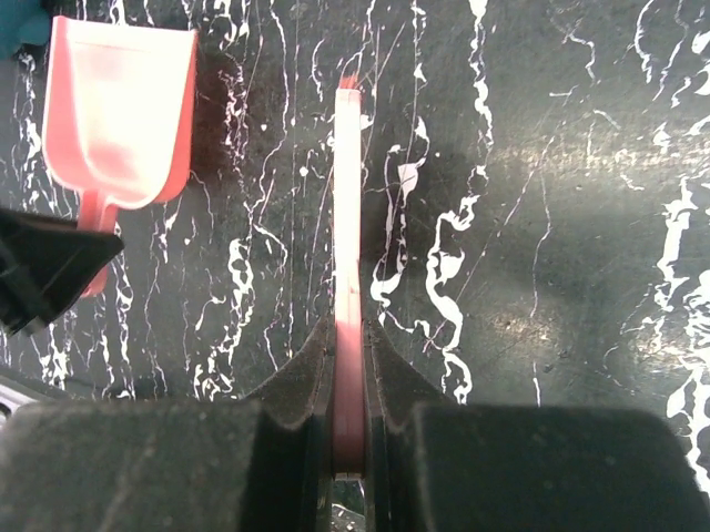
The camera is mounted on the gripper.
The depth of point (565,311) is 24.3 cm.
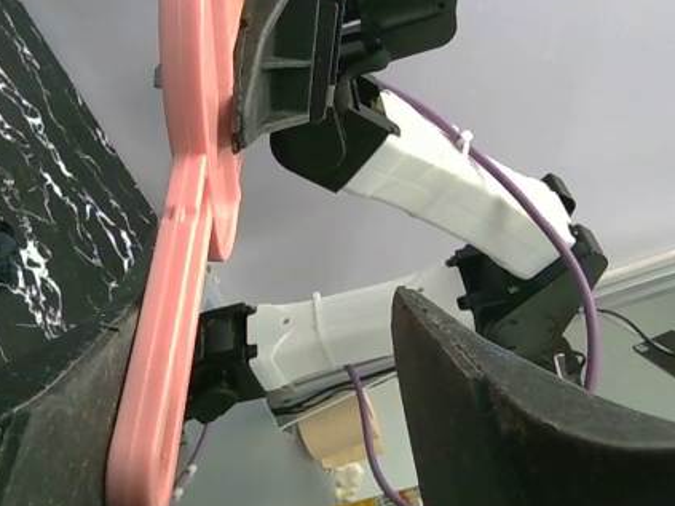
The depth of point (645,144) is 77.2 cm.
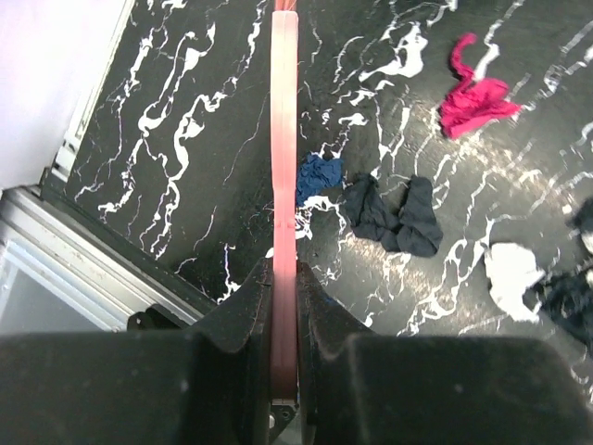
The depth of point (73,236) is 41.0 cm.
